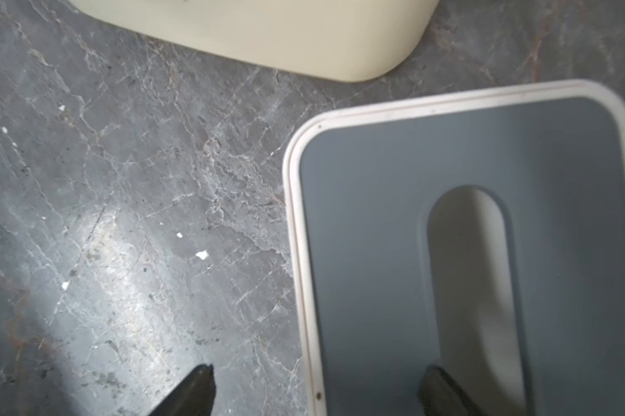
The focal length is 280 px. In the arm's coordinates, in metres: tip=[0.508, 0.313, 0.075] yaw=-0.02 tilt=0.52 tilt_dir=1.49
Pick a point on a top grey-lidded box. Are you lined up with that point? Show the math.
Top grey-lidded box: pixel (539, 143)
Where the gripper would land: (325, 379)
Gap right in the picture ≈ 0.073 m
Gap up in the picture ≈ 0.075 m
Picture right, in the arm's axes = (cos(yaw), sin(yaw)) = (cos(-0.02), sin(-0.02)) = (1.000, -0.020)
Picture up, in the arm's axes = (-sin(yaw), cos(yaw)) = (0.020, 1.000)
Move = gap right · picture right + gap up · picture up = 0.073 · (1.000, -0.020) + 0.075 · (0.020, 1.000) = (0.074, 0.074) m
New position = tip + move = (0.508, 0.313) + (0.074, 0.074) = (0.582, 0.387) m
Distance to move = √(0.074² + 0.074²) = 0.105 m
Lined up (within 0.02 m)? 0.105 ≥ 0.02, so no
